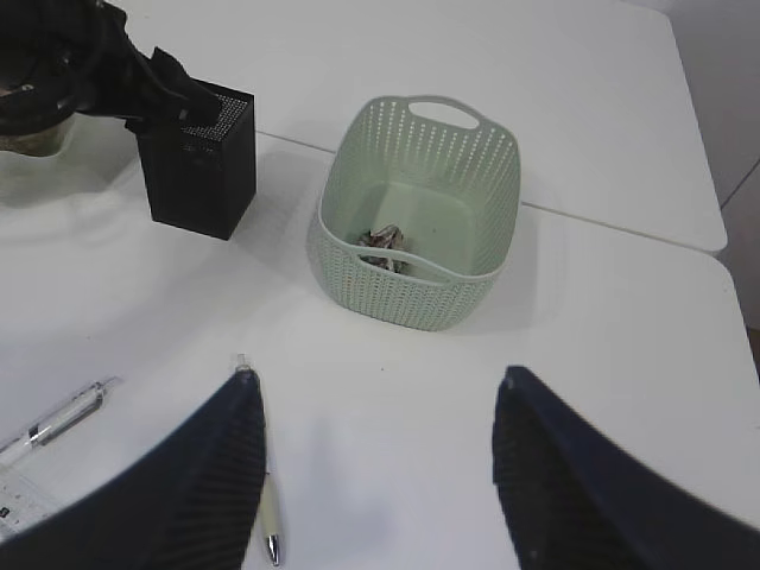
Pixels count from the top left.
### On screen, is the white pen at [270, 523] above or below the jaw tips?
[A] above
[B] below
B

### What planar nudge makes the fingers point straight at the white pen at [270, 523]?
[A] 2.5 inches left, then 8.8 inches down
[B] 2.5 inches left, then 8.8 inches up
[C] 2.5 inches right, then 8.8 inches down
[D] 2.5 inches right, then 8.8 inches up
A

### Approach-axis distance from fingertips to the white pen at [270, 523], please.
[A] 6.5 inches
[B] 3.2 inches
A

